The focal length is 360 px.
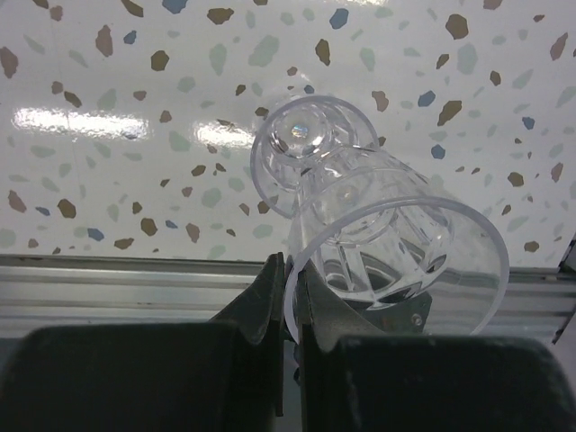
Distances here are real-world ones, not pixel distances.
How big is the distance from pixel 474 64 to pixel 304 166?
0.547 ft

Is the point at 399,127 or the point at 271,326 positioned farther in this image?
the point at 399,127

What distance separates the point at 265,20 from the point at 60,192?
0.23 meters

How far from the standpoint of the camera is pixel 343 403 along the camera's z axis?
3.7 cm

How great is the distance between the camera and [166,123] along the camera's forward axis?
0.951 ft

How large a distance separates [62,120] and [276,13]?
18.8cm

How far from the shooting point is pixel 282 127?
293mm

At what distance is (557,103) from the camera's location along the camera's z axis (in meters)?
0.32

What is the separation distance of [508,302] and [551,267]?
0.06 m

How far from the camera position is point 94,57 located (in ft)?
0.86

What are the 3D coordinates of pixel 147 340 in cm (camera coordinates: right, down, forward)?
(-1.4, 1.1, 3.3)

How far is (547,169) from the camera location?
13.72 inches

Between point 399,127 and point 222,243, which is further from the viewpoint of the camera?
point 222,243

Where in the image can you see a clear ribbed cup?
(396, 242)

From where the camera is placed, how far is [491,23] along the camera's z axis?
282 mm

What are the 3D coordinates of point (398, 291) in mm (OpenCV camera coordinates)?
(52, 35, 178)

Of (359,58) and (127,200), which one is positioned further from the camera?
(127,200)

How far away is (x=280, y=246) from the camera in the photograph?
355mm
